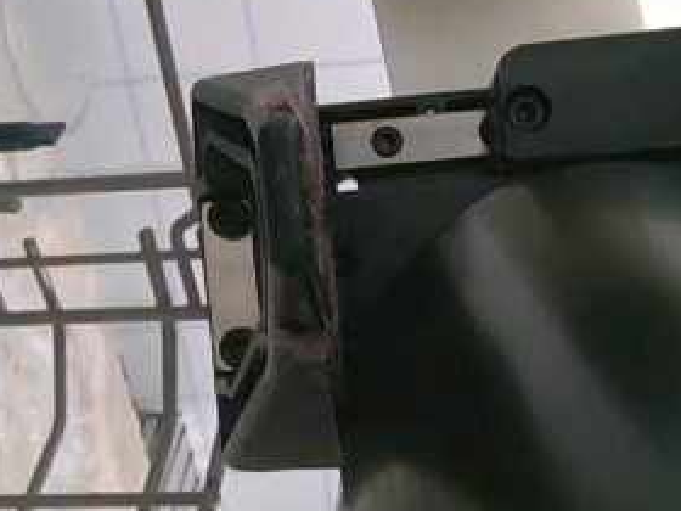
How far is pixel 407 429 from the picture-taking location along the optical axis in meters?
0.105

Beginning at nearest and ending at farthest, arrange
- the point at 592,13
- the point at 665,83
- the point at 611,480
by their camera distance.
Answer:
the point at 611,480, the point at 665,83, the point at 592,13

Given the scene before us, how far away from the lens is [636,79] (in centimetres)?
16.1

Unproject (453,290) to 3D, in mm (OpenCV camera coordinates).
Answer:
(14, 5, 122)

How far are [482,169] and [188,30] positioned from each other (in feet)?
1.579

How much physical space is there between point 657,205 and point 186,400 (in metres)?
0.689

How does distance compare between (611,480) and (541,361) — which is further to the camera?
(541,361)

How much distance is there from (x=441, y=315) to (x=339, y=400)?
0.060 feet

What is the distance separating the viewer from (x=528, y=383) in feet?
0.308

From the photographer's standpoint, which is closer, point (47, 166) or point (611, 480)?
point (611, 480)

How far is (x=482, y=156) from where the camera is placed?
0.569 ft

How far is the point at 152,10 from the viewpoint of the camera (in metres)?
0.268

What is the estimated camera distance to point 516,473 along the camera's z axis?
8.3 centimetres

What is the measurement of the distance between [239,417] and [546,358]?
0.059 m

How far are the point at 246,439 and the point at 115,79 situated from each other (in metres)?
0.538

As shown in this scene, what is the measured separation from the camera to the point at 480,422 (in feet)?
0.308

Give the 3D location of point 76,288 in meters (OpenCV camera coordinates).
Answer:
(-0.165, 0.021, 0.595)

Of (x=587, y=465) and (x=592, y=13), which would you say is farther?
(x=592, y=13)

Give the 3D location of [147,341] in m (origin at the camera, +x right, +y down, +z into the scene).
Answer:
(-0.149, 0.067, 0.735)

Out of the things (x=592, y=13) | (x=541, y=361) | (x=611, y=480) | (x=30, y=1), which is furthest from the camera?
(x=30, y=1)

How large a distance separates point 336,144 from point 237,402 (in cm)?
5.5

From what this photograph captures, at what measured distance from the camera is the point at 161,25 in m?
0.271

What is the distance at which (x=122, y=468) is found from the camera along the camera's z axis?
2.141 feet
